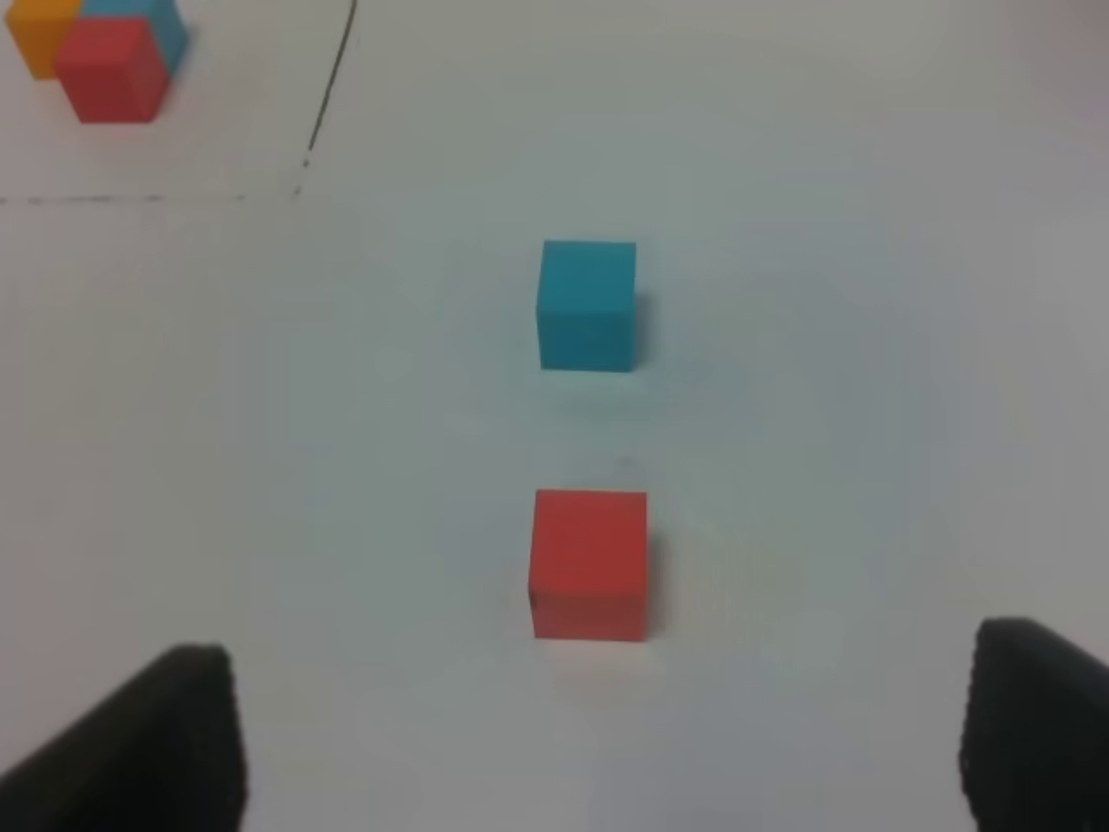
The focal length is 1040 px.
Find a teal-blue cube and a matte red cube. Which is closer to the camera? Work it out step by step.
Teal-blue cube: at (588, 307), depth ≈ 42.9 cm
Matte red cube: at (588, 564), depth ≈ 35.7 cm
Depths: 35.7 < 42.9
Closer to the camera: matte red cube
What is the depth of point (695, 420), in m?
0.44
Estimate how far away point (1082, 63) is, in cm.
59.2
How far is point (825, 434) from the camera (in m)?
0.43
